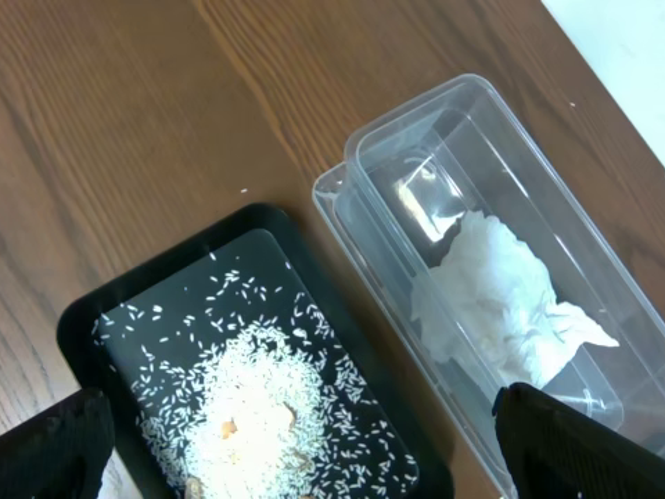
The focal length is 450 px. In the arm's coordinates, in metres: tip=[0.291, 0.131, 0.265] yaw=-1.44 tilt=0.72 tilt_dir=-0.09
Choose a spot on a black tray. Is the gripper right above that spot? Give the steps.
Black tray: pixel (169, 283)
Going straight down, the gripper lands at: (232, 372)
Offset right in the picture ≈ -0.054 m
Offset up in the picture ≈ 0.070 m
Picture right, in the arm's axes = (cos(yaw), sin(yaw)) = (cos(-1.44), sin(-1.44)) = (0.130, -0.991)
Picture up, in the arm's axes = (-sin(yaw), cos(yaw)) = (0.991, 0.130)
Move = offset right · picture right + offset up · picture up = -0.054 · (0.130, -0.991) + 0.070 · (0.991, 0.130) = (0.062, 0.063) m
New position = tip + move = (0.291, 0.131) + (0.062, 0.063) = (0.353, 0.194) m
Distance to move = √(0.062² + 0.063²) = 0.088 m
Lined up (within 0.02 m)? 0.088 ≥ 0.02, so no
